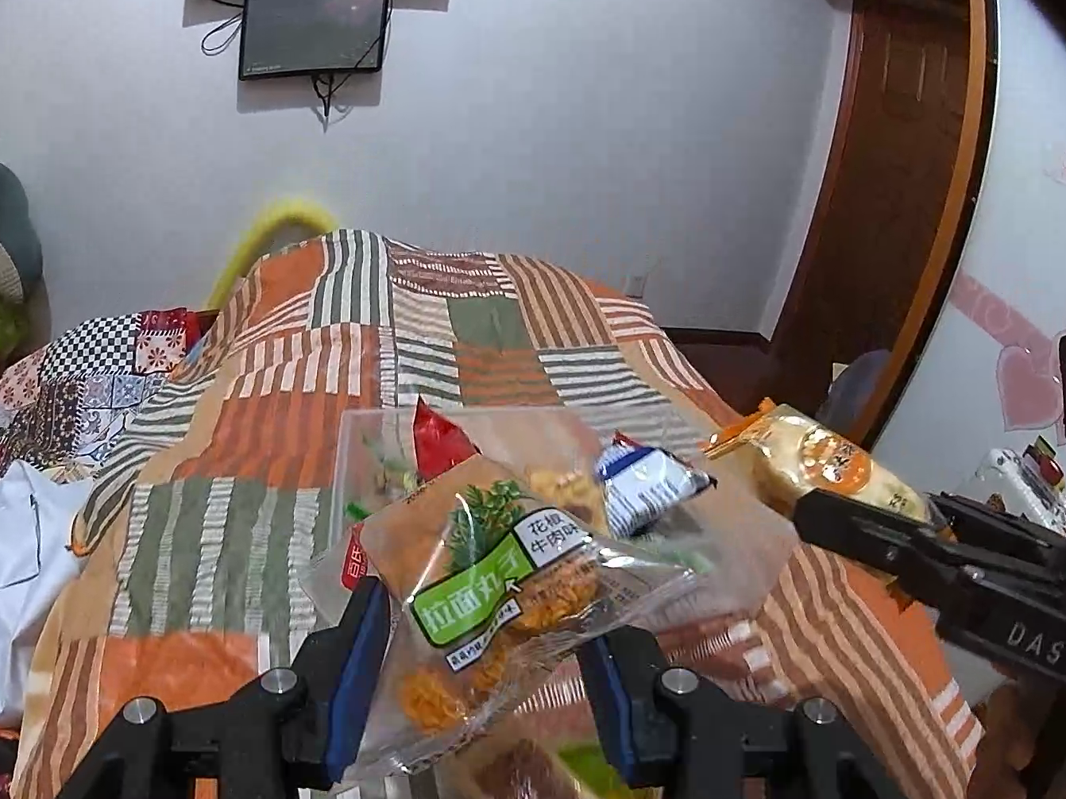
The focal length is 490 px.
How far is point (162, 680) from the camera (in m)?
0.215
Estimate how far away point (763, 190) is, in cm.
158.9
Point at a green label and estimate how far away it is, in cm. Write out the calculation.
Position in the image: (461, 601)
Endpoints: (420, 628), (528, 557)
Span in the image = sqrt((528 - 420)^2 + (628 - 557)^2) = 129 px
True span ≈ 2.6 cm
Distance = focal length * true span / span in the image = 490 * 2.6 / 129 = 9.9 cm
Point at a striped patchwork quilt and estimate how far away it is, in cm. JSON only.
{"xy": [204, 519], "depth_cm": 29.0}
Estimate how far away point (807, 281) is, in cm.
174.9
